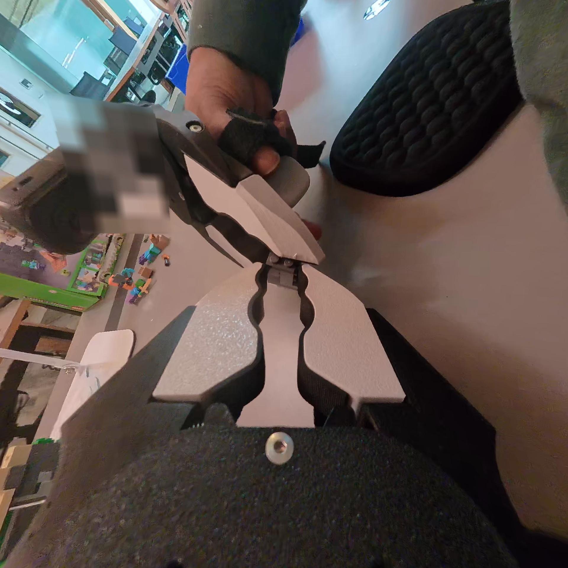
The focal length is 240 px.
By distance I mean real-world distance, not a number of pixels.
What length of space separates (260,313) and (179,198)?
0.378 ft

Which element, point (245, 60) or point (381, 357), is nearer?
point (381, 357)

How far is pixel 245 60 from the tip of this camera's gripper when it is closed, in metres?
0.137

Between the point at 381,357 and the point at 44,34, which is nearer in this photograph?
the point at 381,357

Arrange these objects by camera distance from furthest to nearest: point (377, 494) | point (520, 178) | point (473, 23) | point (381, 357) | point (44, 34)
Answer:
point (44, 34) → point (473, 23) → point (520, 178) → point (381, 357) → point (377, 494)

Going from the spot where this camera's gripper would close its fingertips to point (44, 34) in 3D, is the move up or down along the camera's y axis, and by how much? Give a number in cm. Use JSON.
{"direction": "up", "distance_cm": 424.1}

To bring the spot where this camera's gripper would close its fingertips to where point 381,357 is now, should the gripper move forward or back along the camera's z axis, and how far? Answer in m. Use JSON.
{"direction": "back", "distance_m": 0.069}

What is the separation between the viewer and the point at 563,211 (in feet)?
0.440

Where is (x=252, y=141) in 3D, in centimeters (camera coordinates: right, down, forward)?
(-1.7, -7.6, 12.7)

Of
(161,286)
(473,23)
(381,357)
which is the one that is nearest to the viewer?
(381,357)

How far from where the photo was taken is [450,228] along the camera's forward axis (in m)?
0.164

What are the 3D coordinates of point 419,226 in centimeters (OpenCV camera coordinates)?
(10.0, -4.2, 17.6)

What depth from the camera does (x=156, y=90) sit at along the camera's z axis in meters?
4.444

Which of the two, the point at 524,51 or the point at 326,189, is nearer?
the point at 524,51

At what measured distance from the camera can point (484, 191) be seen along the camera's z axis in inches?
6.31

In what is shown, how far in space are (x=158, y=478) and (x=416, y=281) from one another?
0.169 metres

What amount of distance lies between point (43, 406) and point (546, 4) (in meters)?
3.411

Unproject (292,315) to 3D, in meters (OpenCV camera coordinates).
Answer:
(0.007, 0.028, 0.210)

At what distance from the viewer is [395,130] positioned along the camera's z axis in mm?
199

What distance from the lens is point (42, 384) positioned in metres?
2.412

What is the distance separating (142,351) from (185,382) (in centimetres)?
2.0

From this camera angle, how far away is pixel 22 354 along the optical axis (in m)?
0.332

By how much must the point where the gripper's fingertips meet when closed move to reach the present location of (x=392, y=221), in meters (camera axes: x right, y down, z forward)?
(0.088, -0.041, 0.046)

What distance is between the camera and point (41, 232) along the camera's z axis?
0.130 m

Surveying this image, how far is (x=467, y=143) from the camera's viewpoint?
6.53 inches

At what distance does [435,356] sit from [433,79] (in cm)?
22.1

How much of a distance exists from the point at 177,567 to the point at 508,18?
1.095 feet
